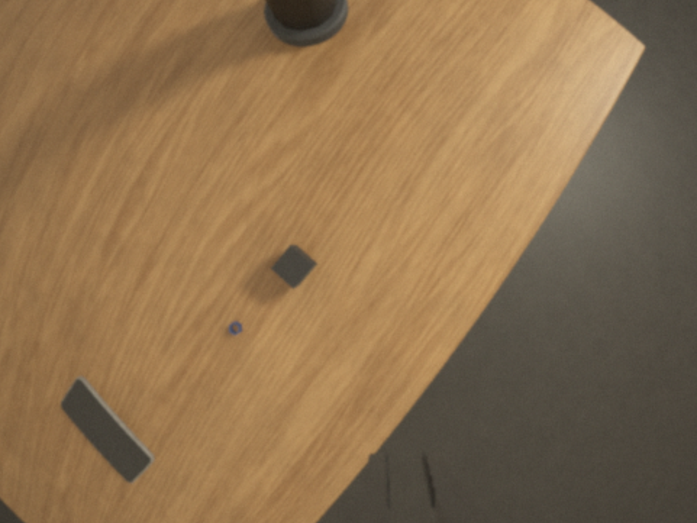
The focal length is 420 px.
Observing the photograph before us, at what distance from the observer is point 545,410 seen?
107.6 centimetres

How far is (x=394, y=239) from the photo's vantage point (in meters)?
0.421

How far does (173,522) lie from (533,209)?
596mm

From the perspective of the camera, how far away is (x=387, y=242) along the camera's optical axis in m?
0.422

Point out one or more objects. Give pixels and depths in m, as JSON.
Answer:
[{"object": "block", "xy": [293, 265], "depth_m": 0.400}, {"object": "phone", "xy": [106, 431], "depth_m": 0.454}]

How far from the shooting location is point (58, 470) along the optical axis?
478 mm

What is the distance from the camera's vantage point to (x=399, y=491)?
1124 millimetres

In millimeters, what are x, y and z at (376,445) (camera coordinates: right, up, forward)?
(29, -202, 435)

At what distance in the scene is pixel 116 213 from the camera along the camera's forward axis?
0.444 metres

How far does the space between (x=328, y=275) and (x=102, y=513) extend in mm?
498

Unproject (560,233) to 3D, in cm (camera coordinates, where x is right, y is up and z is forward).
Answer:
(57.0, 8.1, 104.8)

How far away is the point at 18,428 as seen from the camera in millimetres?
480

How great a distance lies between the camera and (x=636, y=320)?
3.409 ft
